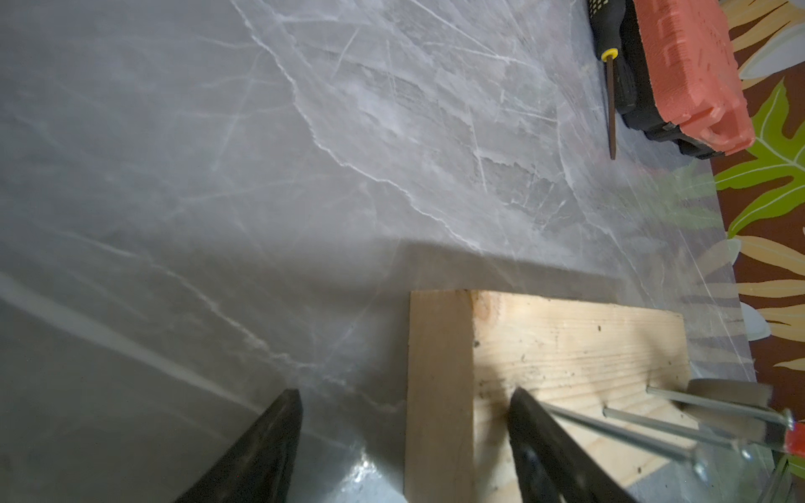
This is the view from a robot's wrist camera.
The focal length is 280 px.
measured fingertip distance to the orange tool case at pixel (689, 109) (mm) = 359
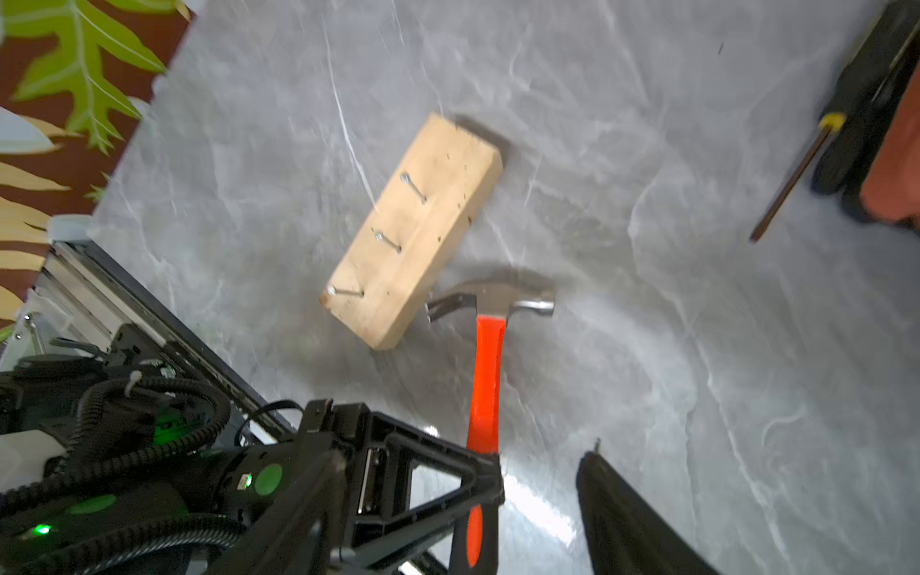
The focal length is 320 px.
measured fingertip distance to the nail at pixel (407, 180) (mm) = 245
